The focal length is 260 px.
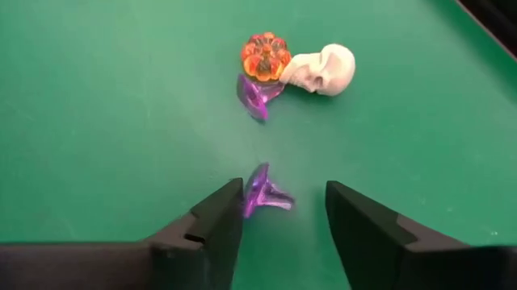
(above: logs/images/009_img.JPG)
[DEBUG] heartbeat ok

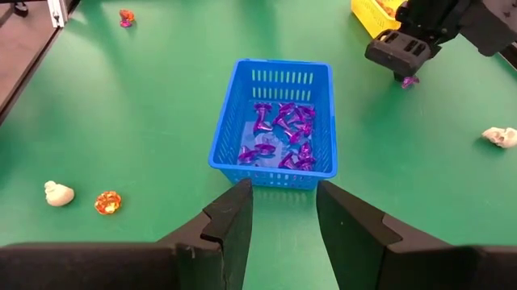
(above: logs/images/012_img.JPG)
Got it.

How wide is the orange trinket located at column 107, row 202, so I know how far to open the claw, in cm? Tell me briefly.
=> It's about 2.6 centimetres across.
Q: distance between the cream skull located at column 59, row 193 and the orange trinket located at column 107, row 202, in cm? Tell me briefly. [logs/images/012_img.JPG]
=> It comes to 4.9 centimetres.
